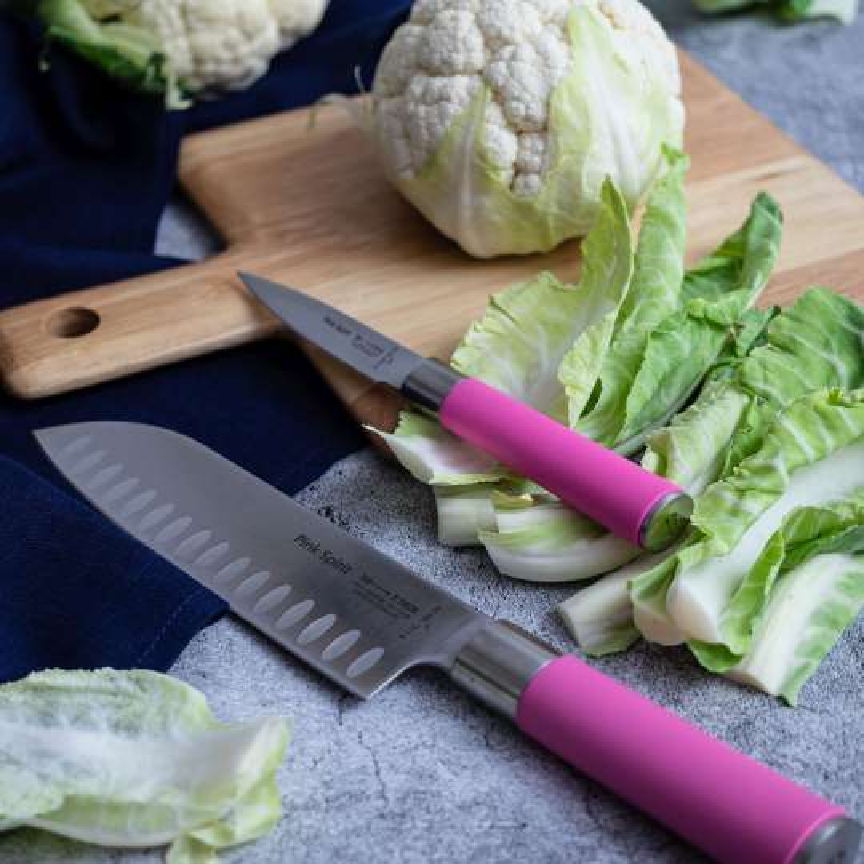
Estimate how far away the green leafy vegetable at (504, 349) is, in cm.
88.3
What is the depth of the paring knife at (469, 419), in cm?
82.9
